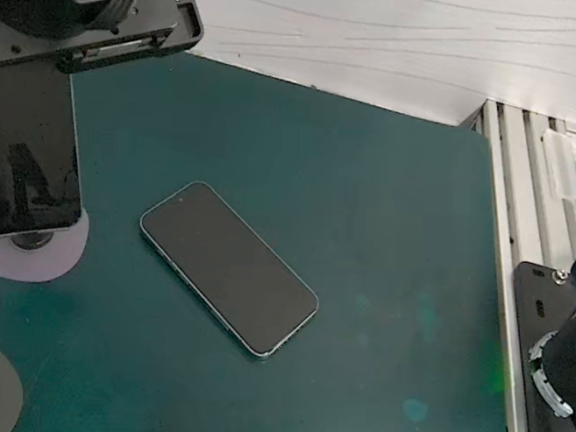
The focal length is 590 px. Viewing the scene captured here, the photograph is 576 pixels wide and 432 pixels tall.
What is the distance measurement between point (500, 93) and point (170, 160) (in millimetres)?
370

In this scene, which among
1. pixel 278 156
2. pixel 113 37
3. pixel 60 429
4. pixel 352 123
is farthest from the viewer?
pixel 352 123

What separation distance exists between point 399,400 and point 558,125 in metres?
0.384

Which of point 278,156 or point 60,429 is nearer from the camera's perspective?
point 60,429

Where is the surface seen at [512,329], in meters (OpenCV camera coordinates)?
(0.179, 0.086, 0.491)

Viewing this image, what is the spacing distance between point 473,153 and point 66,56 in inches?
18.69

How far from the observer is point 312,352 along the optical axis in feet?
1.444

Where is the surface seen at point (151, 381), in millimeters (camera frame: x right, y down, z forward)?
(-95, 106, 398)

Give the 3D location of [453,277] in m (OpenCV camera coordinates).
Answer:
(0.138, 0.049, 0.513)

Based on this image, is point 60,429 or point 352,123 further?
point 352,123

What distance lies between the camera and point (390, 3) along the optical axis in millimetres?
606

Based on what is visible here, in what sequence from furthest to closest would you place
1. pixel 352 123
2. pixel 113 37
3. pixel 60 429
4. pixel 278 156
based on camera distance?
1. pixel 352 123
2. pixel 278 156
3. pixel 60 429
4. pixel 113 37

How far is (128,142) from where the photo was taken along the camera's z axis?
52.0cm

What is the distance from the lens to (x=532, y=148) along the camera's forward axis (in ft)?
2.099

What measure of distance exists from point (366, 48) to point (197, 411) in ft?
1.349

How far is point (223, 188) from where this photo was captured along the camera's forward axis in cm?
51.3

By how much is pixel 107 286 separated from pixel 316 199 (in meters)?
0.198

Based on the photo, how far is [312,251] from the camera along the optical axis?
1.625ft

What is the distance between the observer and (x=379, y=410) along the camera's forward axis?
1.395 ft

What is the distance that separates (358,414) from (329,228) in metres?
0.154

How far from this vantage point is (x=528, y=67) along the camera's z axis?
634 mm

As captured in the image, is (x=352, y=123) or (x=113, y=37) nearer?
(x=113, y=37)

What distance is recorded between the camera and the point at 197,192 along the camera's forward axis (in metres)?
0.498
